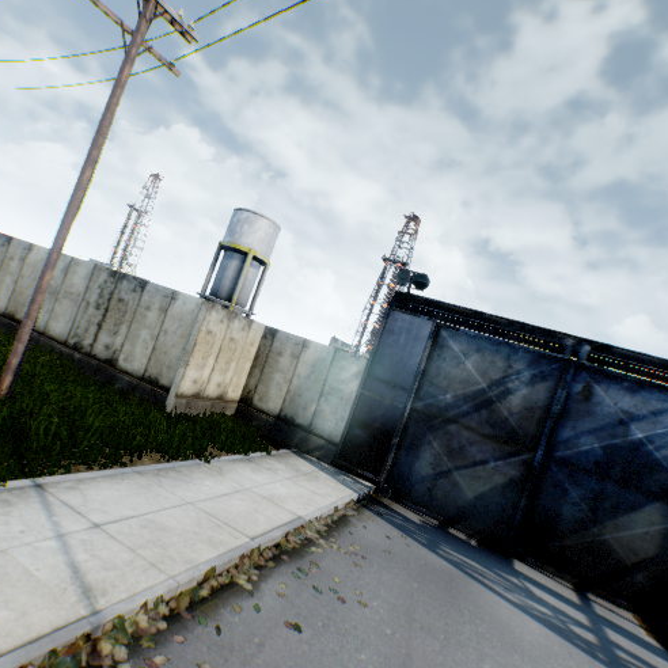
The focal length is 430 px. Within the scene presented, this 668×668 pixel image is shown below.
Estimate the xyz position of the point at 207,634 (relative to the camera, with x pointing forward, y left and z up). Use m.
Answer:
(4.71, 1.41, -3.33)

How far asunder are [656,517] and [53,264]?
15.3 metres

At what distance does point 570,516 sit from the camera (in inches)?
451

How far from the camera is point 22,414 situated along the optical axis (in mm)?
8107

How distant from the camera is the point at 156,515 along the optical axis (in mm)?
6569

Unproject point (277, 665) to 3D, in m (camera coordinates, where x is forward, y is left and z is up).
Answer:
(4.63, 0.62, -3.61)

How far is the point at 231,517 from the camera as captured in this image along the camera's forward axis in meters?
7.41

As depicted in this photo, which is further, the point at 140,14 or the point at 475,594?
the point at 140,14

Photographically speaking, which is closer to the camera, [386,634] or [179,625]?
[179,625]

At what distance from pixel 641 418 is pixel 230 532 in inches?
420

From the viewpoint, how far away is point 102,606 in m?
4.30

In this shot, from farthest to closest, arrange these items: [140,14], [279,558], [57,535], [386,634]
1. [140,14]
2. [279,558]
3. [386,634]
4. [57,535]

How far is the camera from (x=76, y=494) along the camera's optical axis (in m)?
6.32

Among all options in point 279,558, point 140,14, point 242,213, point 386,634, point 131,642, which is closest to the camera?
point 131,642

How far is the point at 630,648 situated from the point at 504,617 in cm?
296

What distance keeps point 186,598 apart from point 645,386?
11.9m

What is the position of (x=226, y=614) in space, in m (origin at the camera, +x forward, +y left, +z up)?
(5.16, 1.31, -3.40)

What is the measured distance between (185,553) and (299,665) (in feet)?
6.80

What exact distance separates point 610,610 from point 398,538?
5.37m

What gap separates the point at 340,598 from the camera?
21.2ft

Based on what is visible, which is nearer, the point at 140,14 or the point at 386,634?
the point at 386,634

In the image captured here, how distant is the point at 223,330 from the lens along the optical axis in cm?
1370

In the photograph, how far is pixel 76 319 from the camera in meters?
14.6
